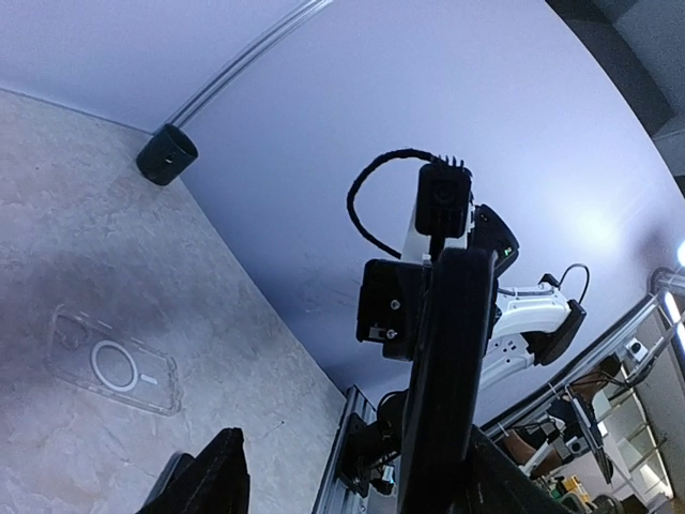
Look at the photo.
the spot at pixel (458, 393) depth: 3.0 inches
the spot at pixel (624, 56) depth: 88.0 inches
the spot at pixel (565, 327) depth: 20.4 inches
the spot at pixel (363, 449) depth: 22.6 inches
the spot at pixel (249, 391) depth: 18.9 inches
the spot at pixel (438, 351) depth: 3.1 inches
